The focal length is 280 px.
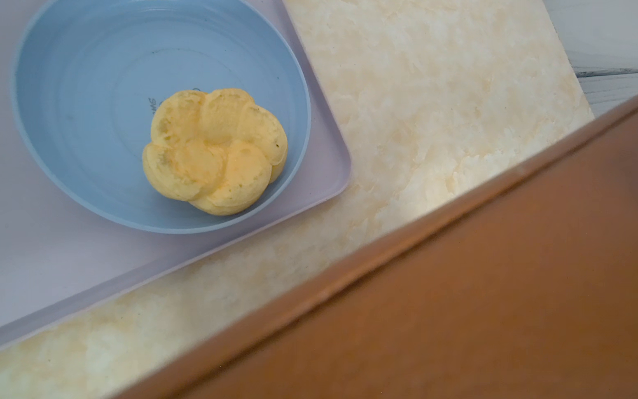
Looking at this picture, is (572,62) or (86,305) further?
(572,62)

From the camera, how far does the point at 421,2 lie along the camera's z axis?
371 mm

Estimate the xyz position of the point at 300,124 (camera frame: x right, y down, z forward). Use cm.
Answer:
(-1.5, -5.9, 23.7)

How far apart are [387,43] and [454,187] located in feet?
0.574

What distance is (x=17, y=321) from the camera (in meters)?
0.163

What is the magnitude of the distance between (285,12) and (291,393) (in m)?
0.297

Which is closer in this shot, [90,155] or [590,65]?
[90,155]

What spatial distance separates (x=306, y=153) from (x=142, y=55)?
0.493 ft

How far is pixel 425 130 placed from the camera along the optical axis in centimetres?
32.5

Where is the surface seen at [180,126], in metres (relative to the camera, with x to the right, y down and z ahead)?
(-0.092, -0.045, 0.182)

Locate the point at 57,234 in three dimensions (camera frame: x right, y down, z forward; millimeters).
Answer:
(-174, 22, 179)

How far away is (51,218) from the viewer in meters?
0.179

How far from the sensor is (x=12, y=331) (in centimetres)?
16.1

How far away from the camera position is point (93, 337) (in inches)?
6.96

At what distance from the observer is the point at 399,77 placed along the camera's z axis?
0.327 m

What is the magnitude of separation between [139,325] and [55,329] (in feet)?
0.156

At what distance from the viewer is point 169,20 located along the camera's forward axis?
0.229 m

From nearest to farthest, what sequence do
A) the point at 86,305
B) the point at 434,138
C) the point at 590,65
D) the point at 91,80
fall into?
the point at 86,305, the point at 91,80, the point at 434,138, the point at 590,65

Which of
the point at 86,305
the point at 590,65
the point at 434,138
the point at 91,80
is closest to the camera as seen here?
the point at 86,305

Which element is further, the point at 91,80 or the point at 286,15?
the point at 286,15

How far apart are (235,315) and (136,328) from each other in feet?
0.220

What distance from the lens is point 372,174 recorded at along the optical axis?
284mm

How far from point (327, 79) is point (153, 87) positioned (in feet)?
0.521
